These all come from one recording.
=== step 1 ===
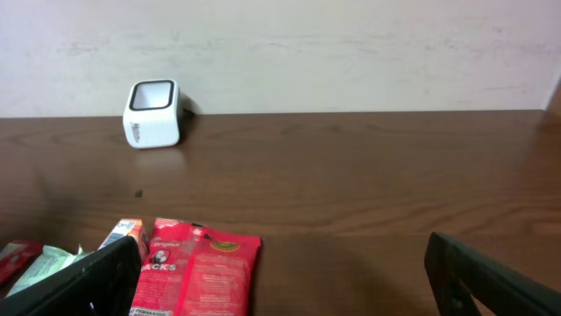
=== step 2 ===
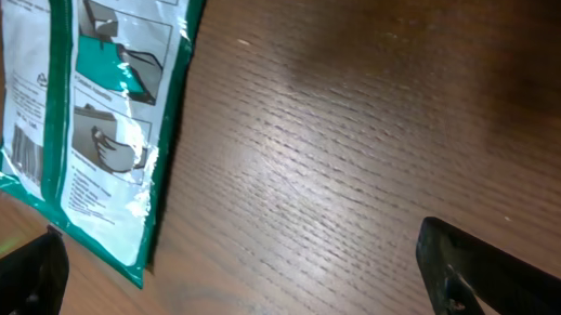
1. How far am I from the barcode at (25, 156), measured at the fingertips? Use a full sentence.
Measured at the fingertips, my distance to the barcode at (25, 156) is 8 inches.
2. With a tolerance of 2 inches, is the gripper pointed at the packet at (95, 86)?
no
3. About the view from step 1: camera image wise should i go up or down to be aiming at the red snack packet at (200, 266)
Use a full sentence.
In my own camera frame, to point at the red snack packet at (200, 266) I have to go down.
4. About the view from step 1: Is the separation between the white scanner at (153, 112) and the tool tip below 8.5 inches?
no
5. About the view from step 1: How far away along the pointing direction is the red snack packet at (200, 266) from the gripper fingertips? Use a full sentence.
The axial distance from the jaws to the red snack packet at (200, 266) is 4 inches.
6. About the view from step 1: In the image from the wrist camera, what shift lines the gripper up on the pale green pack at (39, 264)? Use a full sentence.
For a straight-on approach to the pale green pack at (39, 264), shift the end effector 9 inches to the left and 5 inches down.
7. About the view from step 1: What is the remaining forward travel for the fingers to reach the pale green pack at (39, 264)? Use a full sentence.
The approach-axis offset between the TCP and the pale green pack at (39, 264) is 5 inches.
